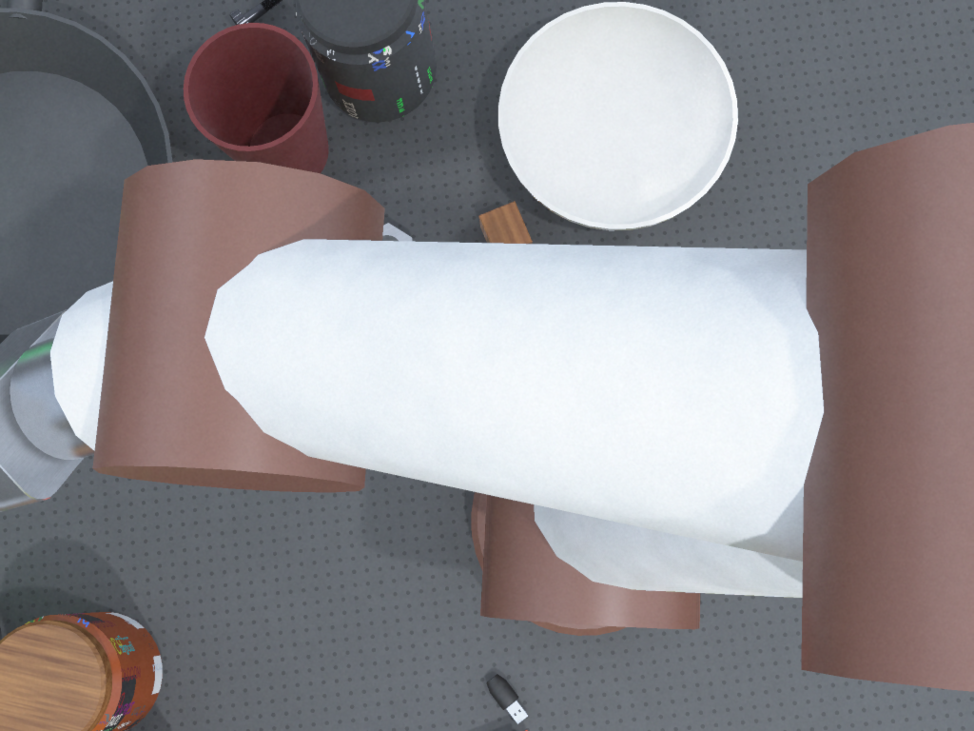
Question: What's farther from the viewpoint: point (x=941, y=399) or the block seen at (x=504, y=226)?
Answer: the block seen at (x=504, y=226)

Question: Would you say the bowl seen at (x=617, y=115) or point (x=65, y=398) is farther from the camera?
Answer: the bowl seen at (x=617, y=115)

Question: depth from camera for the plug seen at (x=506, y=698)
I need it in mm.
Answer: 776 millimeters

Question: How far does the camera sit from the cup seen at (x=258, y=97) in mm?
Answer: 829 millimeters

